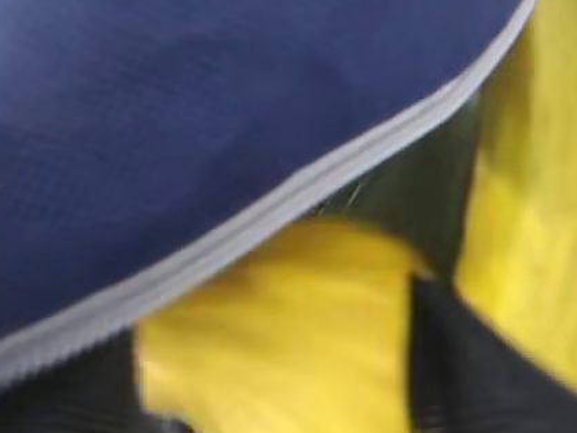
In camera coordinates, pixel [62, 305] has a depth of 7.8 cm.
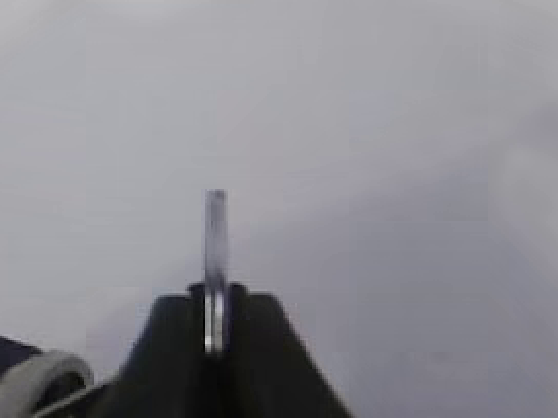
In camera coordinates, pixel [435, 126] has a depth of 36.4 cm.
